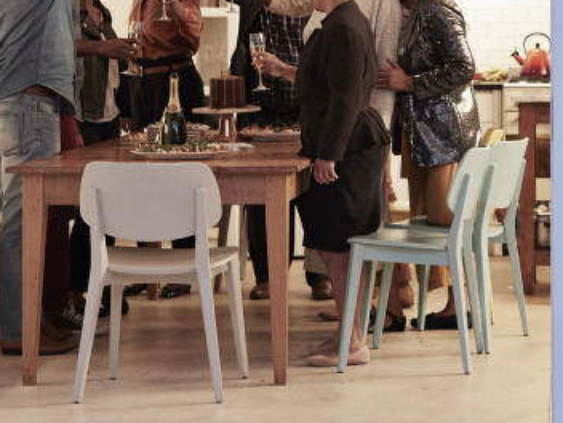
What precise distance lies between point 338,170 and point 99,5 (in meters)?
1.96

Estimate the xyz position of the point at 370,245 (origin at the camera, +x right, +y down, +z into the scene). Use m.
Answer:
(0.33, 0.13, 6.12)

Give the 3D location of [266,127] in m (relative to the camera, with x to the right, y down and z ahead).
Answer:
(-0.07, -0.40, 7.87)

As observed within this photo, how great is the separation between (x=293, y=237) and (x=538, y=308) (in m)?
2.00

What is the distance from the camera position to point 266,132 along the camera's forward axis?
7320mm

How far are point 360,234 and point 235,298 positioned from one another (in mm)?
541

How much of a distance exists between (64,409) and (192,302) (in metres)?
2.41

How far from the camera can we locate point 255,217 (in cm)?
814

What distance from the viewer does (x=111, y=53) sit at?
726 centimetres

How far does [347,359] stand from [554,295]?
289 cm

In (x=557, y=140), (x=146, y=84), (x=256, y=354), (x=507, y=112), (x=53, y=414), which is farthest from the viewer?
(x=507, y=112)

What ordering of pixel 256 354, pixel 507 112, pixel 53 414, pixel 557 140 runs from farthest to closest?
1. pixel 507 112
2. pixel 256 354
3. pixel 53 414
4. pixel 557 140

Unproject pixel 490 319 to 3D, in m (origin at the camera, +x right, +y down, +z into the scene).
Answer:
(0.89, 0.46, 7.05)

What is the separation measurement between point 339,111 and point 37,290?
129cm

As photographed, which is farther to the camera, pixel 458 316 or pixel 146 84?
pixel 146 84

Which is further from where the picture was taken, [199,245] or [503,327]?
[503,327]

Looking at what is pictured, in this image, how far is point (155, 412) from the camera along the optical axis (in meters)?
5.67

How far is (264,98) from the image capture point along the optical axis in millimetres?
8020

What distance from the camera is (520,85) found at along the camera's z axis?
945 cm

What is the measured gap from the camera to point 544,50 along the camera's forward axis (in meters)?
9.79

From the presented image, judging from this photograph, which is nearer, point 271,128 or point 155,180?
point 155,180

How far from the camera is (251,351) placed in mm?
6728

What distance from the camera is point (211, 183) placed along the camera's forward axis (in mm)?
5707
